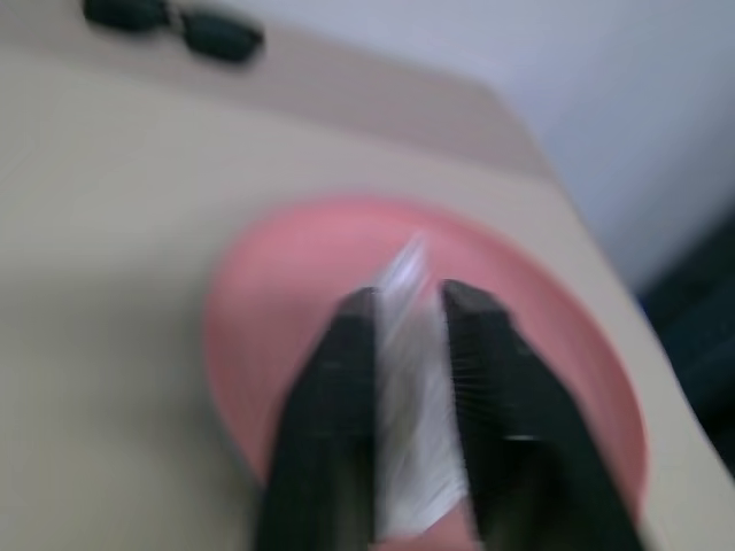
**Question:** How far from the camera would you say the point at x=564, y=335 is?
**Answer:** 25.5 cm

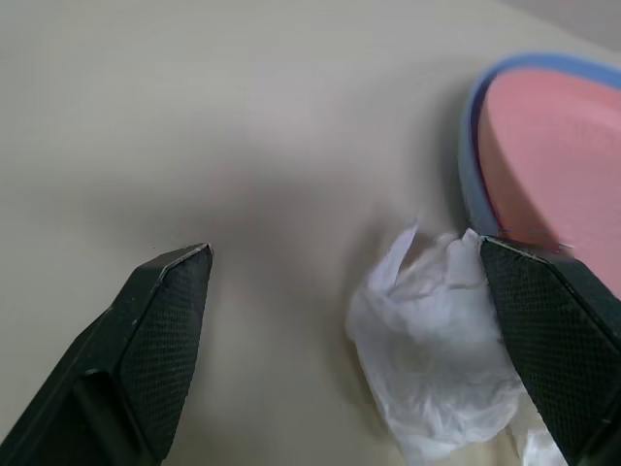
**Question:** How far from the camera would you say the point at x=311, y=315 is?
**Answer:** 11.4 cm

